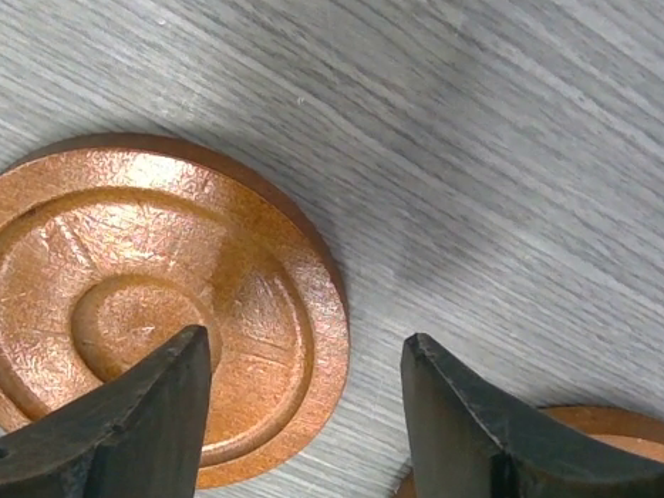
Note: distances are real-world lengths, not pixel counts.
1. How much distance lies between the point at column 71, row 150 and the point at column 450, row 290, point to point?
Just about 99 mm.
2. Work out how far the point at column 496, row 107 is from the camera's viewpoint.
141 mm.
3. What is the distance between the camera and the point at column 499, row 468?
Approximately 71 mm.
